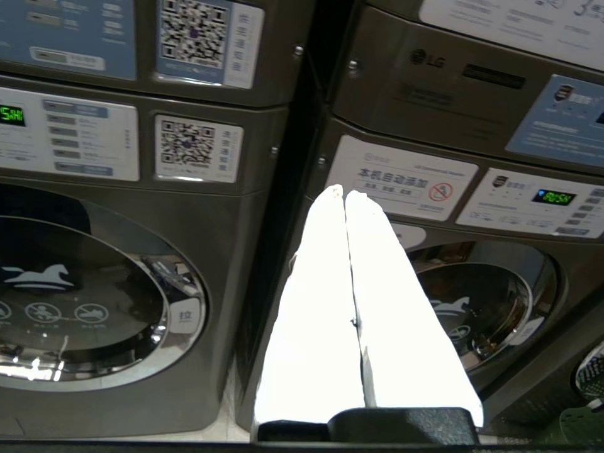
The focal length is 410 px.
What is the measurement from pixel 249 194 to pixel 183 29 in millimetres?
231

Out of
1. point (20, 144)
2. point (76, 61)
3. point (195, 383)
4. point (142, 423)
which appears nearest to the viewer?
point (76, 61)

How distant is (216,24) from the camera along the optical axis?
0.412m

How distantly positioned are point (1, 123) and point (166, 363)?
0.570 metres

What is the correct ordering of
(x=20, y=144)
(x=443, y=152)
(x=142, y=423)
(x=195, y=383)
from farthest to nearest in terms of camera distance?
1. (x=142, y=423)
2. (x=195, y=383)
3. (x=443, y=152)
4. (x=20, y=144)

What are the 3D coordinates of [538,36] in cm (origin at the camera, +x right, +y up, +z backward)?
(25.1, 20.2, -43.4)

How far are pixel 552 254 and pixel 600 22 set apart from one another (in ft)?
1.336

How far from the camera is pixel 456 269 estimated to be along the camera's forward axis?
0.737 m

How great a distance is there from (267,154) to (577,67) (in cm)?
37.8

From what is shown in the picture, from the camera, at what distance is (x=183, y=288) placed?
2.291 feet

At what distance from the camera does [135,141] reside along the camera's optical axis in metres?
0.486

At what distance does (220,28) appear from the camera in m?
0.415

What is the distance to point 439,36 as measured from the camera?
43.2cm

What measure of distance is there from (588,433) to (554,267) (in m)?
0.852

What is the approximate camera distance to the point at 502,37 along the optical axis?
0.434m

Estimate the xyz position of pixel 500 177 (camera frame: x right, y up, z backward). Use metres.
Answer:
(0.275, 0.068, -0.568)

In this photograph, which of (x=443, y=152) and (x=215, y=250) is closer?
(x=443, y=152)

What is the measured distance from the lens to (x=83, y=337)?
2.533 ft

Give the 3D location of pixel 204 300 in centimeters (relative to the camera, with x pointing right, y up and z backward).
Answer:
(-17.2, -13.0, -73.0)

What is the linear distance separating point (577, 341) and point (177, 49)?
1.050 meters

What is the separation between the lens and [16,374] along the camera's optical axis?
2.628 ft

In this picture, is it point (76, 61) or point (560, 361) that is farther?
point (560, 361)
